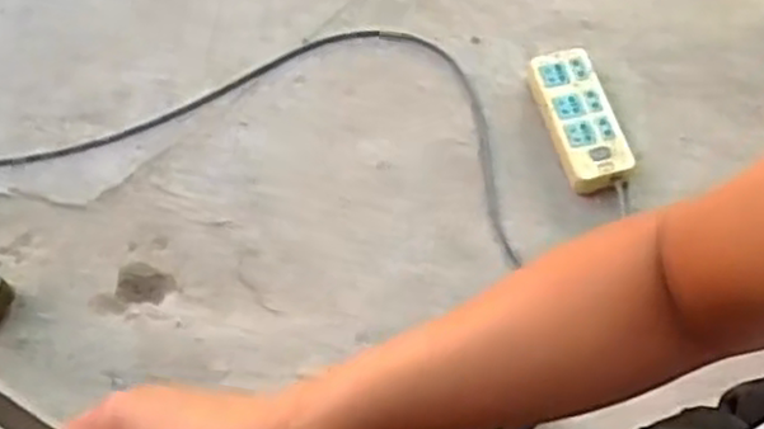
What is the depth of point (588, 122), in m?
1.084
